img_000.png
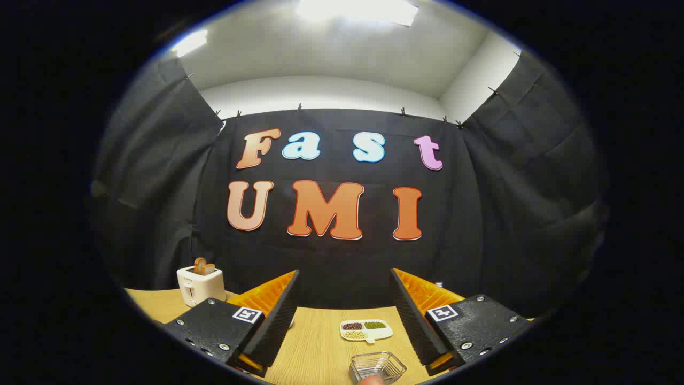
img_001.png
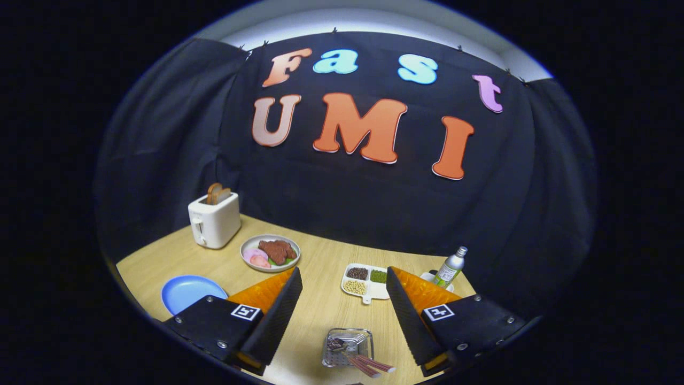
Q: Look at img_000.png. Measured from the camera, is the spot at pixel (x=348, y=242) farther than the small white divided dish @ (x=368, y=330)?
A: yes
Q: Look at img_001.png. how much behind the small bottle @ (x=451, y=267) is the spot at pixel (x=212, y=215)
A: 6.7cm
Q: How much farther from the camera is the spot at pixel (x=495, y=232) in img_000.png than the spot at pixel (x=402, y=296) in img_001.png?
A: 64.6cm
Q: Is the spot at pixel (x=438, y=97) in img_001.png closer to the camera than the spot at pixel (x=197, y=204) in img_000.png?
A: yes
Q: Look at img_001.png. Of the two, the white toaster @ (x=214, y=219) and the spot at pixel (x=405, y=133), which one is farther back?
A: the spot at pixel (x=405, y=133)
